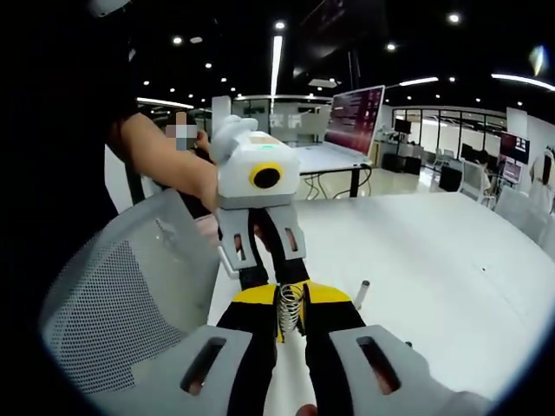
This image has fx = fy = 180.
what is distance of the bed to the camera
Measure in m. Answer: can't see any bed
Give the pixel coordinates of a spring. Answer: x=290, y=315
